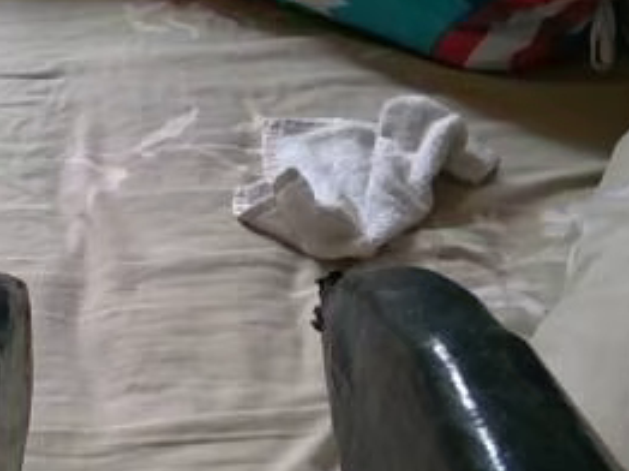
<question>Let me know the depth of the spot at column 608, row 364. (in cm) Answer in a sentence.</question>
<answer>The camera sees the spot at column 608, row 364 at a depth of 44.4 centimetres.</answer>
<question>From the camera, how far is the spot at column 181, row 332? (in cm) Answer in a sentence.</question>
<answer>From where the picture was taken, the spot at column 181, row 332 is about 59.6 centimetres away.</answer>
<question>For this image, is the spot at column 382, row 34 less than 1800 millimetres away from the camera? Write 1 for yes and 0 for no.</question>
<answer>1</answer>
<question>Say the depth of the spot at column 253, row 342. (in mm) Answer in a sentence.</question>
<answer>The camera is separated from the spot at column 253, row 342 by 593 millimetres.</answer>
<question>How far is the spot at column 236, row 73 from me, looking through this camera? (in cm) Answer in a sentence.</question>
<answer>Along the camera's viewing axis, the spot at column 236, row 73 is 84.0 centimetres out.</answer>
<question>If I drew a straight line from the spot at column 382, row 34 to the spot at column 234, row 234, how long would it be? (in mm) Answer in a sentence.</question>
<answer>A string stretched from the spot at column 382, row 34 to the spot at column 234, row 234 would measure 272 millimetres.</answer>
